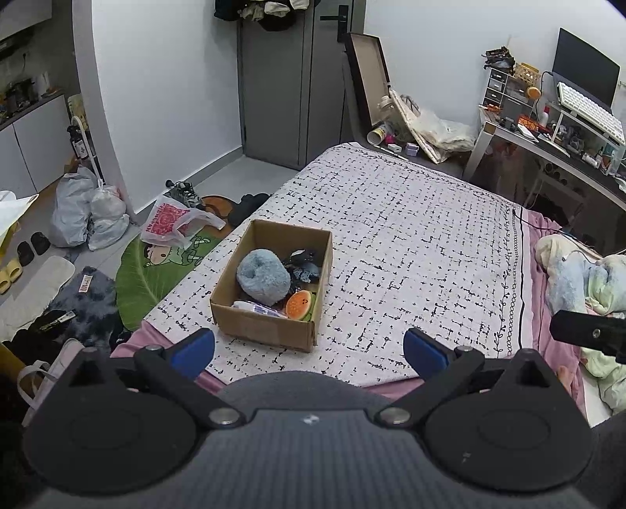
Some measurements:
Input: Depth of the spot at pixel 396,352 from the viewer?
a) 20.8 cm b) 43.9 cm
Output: b
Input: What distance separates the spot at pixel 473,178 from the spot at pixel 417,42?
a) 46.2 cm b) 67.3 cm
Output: b
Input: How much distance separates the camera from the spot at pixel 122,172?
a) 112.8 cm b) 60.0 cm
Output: a
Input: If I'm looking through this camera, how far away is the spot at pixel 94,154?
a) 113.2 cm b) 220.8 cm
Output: a
